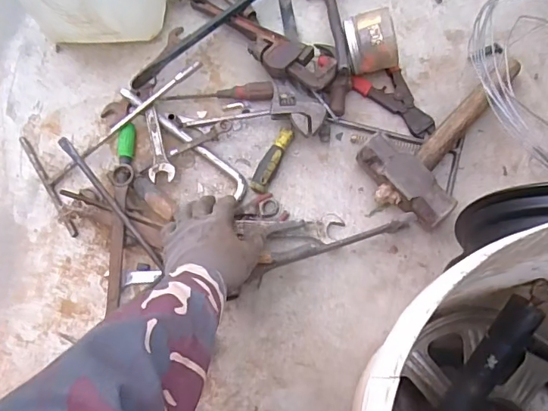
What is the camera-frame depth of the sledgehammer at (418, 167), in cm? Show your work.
Edges: (356, 161), (487, 99)
Physical span across the line of sight ~ 20.2 cm
Span in the image = sqrt((487 - 356)**2 + (161 - 99)**2) = 145 px
Focal length ~ 480 px
Distance = focal length * physical span / span in the image = 480 * 20.2 / 145 = 66.9 cm
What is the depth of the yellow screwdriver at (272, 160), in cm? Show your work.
Edges: (288, 127), (255, 192)
Physical span across the line of sight ~ 10.4 cm
Span in the image = sqrt((288 - 255)**2 + (192 - 127)**2) = 73 px
Distance = focal length * physical span / span in the image = 480 * 10.4 / 73 = 68.4 cm
